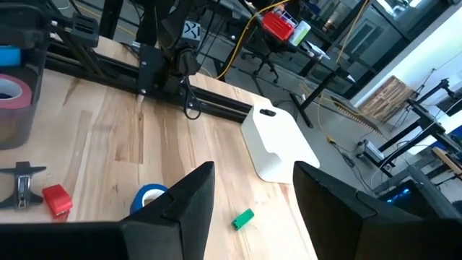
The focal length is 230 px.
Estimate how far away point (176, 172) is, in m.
0.415
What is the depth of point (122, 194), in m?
0.334
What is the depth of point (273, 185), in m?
0.537
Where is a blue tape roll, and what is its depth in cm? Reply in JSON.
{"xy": [151, 191], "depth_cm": 33.9}
